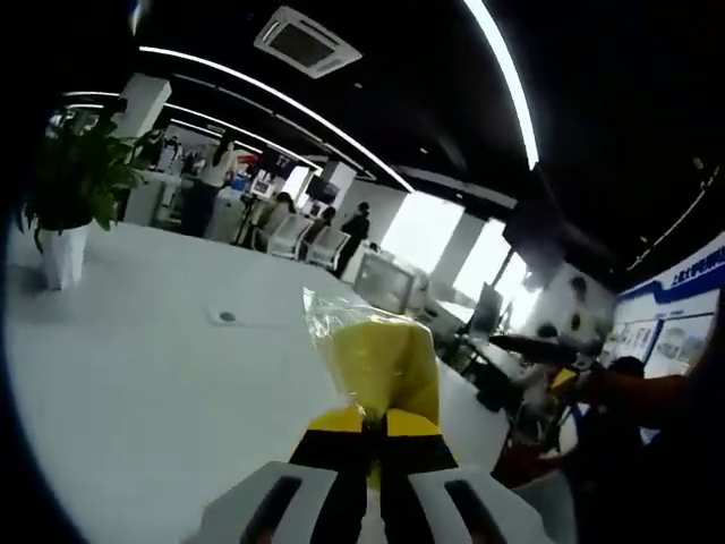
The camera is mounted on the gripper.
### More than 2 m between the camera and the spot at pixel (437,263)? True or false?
true

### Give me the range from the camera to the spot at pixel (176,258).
0.50 m

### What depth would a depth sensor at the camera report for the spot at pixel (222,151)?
1.78 m

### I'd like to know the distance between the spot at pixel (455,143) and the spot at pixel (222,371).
3.58 m

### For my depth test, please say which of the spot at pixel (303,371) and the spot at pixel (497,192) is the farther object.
the spot at pixel (497,192)

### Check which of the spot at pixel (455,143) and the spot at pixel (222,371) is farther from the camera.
the spot at pixel (455,143)

